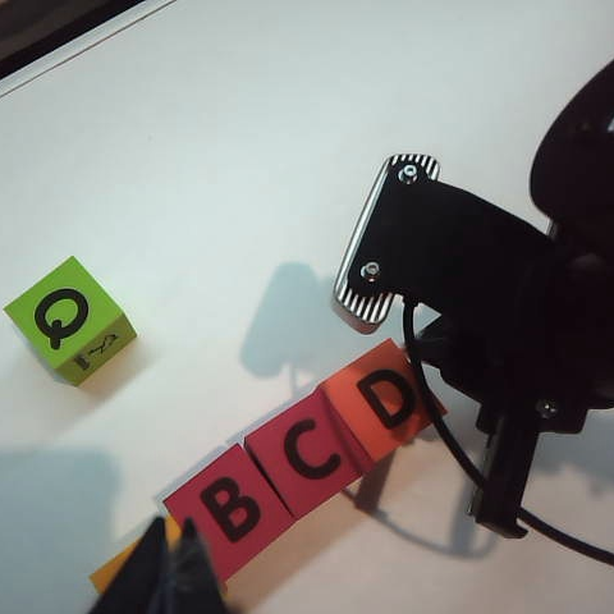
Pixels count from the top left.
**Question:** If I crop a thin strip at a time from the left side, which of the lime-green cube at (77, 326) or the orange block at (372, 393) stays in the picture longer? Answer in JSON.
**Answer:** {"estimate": "the orange block"}

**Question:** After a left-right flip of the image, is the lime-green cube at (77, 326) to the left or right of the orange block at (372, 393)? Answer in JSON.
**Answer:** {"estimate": "right"}

